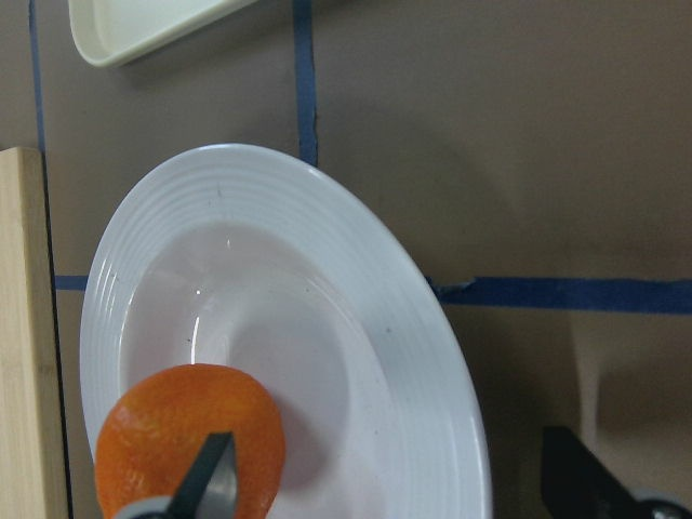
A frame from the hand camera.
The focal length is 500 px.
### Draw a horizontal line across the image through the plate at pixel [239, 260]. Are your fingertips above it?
no

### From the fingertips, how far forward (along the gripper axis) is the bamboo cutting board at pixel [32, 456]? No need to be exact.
199 mm

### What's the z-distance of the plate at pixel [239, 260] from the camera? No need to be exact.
213 mm

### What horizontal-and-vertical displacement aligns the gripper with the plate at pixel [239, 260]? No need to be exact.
left: 58 mm, then up: 51 mm

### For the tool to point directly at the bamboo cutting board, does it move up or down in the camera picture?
down

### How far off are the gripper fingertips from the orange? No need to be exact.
84 mm

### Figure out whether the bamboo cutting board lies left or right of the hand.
left

